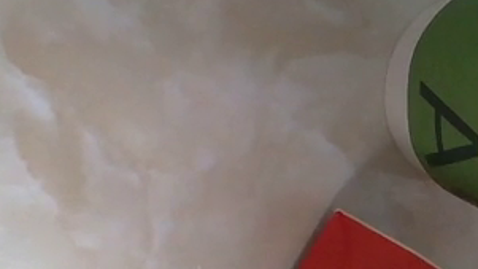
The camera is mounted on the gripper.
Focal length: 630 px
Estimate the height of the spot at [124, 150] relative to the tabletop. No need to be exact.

0cm

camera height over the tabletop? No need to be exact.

17cm

